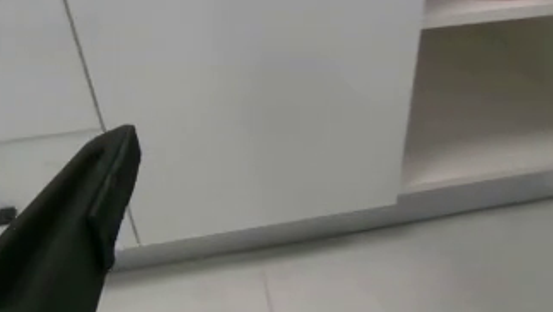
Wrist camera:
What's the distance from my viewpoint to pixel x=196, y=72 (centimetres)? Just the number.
64.5
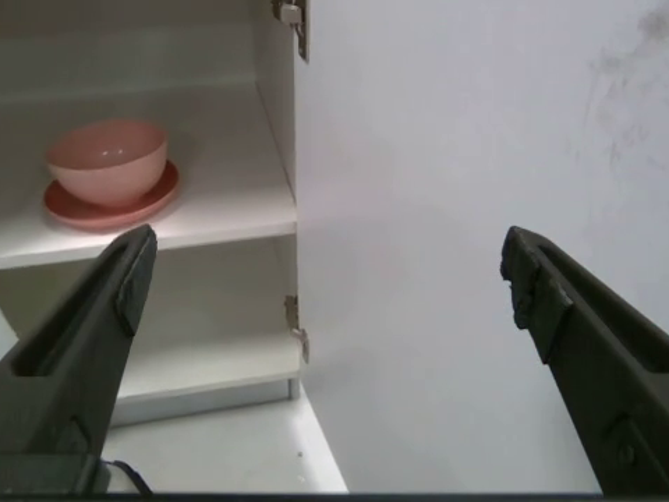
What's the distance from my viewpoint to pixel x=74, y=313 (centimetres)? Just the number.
8.8
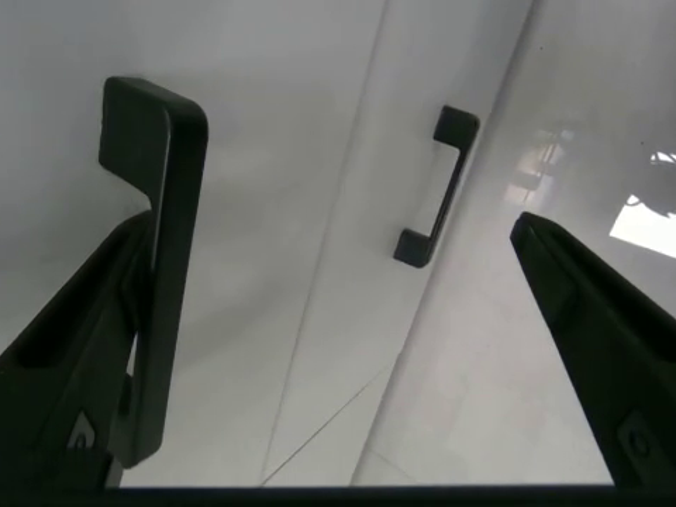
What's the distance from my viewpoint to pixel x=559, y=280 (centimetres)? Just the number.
11.0
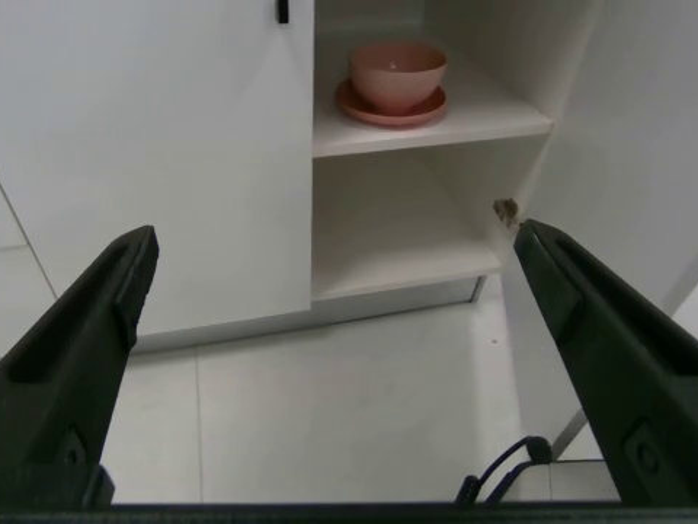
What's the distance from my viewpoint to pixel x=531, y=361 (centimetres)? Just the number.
88.7
